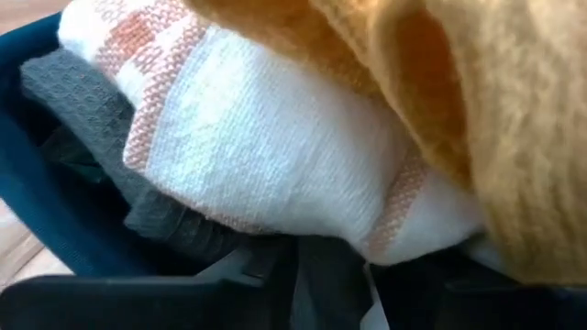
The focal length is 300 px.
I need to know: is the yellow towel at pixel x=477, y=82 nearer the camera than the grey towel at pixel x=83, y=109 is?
Yes.
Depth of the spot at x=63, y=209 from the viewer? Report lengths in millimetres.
Looks like 97 millimetres.
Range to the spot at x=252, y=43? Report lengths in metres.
Estimated at 0.061 metres.
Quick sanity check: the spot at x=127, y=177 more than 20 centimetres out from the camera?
No.
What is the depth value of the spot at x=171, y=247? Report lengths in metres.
0.098 metres from the camera.
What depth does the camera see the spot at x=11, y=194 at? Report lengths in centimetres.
The depth is 9.2 centimetres.
